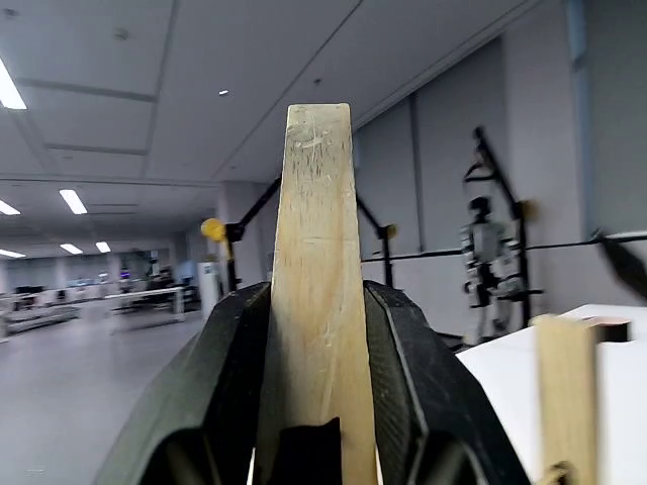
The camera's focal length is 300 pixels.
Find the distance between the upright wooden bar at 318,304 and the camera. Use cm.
It's 8.7 centimetres away.
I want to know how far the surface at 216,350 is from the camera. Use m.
0.061 metres from the camera.
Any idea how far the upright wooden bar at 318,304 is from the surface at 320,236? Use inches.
Straight line: 1.0 inches.
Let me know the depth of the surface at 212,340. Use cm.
I'd say 6.4 centimetres.
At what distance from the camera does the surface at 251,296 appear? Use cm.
It's 7.9 centimetres away.
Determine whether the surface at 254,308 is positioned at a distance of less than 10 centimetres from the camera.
Yes.
